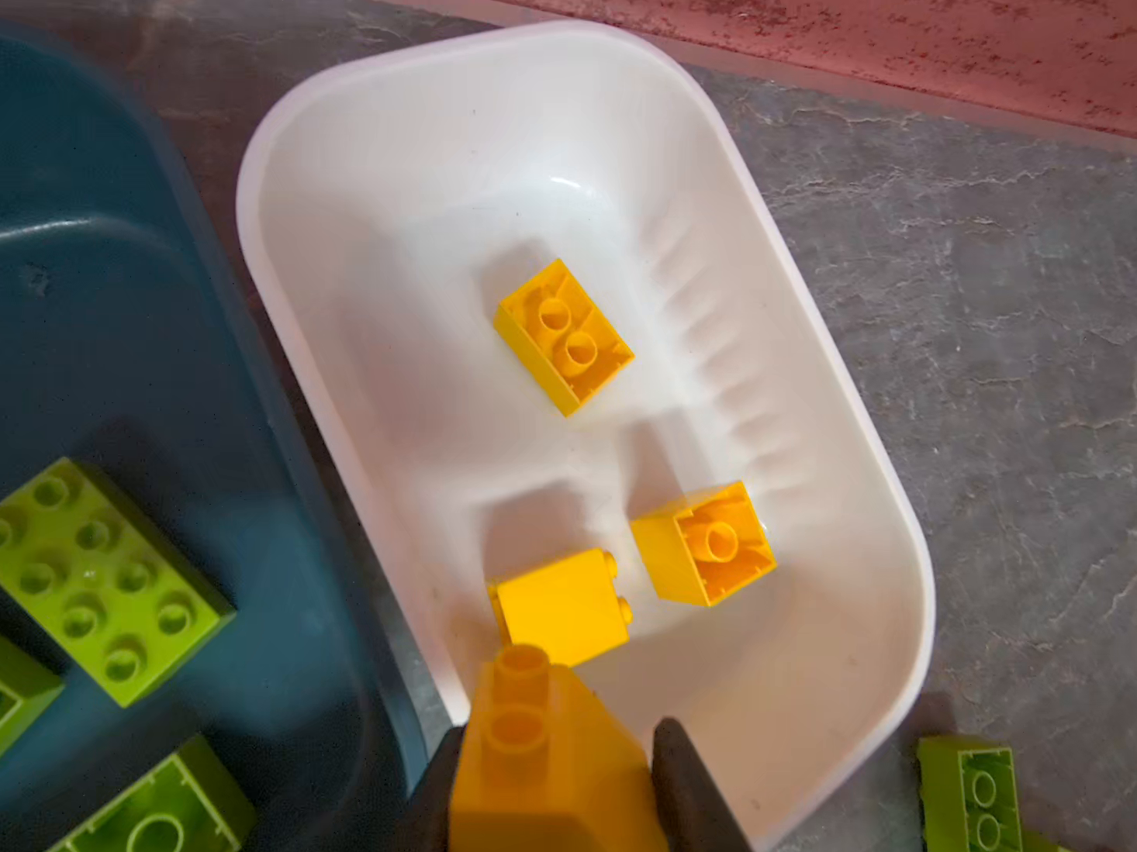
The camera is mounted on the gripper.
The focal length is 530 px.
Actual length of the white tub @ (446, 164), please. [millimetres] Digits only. 243
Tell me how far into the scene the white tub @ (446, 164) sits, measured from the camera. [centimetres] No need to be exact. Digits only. 20
